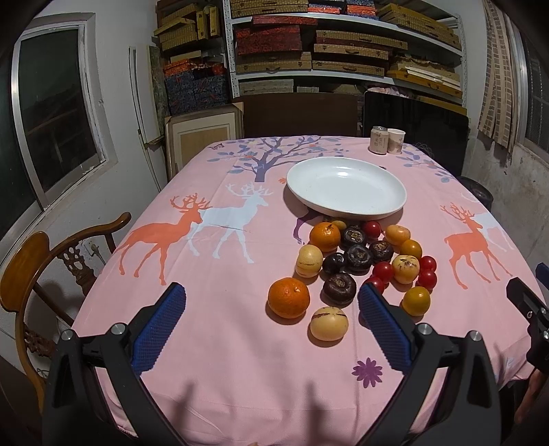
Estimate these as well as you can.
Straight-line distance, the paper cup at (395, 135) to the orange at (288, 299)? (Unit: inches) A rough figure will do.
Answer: As the crow flies, the paper cup at (395, 135) to the orange at (288, 299) is 27 inches.
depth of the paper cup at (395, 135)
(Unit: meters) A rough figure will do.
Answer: The camera is separated from the paper cup at (395, 135) by 0.58 meters.
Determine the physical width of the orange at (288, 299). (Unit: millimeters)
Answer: A gripper closing on the orange at (288, 299) needs an opening of about 46 millimeters.
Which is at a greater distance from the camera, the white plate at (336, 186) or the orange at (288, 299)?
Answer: Depth comparison of the white plate at (336, 186) and the orange at (288, 299): the farther is the white plate.
